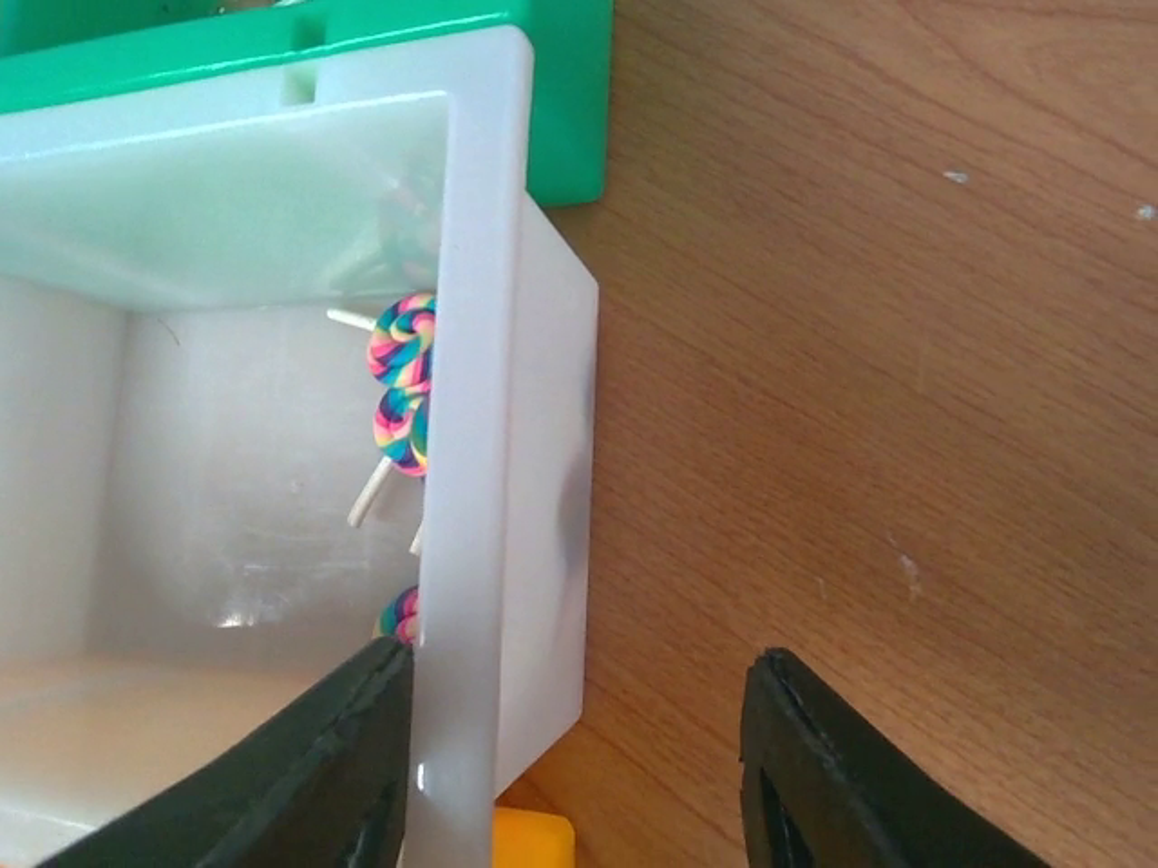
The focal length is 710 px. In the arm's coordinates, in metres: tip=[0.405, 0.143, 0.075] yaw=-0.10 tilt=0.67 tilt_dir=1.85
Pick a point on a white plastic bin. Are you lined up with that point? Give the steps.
White plastic bin: at (187, 443)
Spot straight below the gripper: (670, 632)
Offset right in the picture ≈ -0.135 m
Offset up in the picture ≈ 0.046 m
Picture right, in the arm's axes = (cos(yaw), sin(yaw)) = (cos(-0.10), sin(-0.10)) = (0.995, -0.100)
Picture up, in the arm's axes = (-sin(yaw), cos(yaw)) = (0.100, 0.995)
Move = offset right × picture right + offset up × picture up = -0.135 × (0.995, -0.100) + 0.046 × (0.100, 0.995) = (-0.130, 0.059) m
Goal = tip + move = (0.405, 0.143) + (-0.130, 0.059) = (0.275, 0.202) m
Length of the move = √((-0.130)² + 0.059²) = 0.143 m
Lined up (within 0.02 m)? 0.143 ≥ 0.02, so no
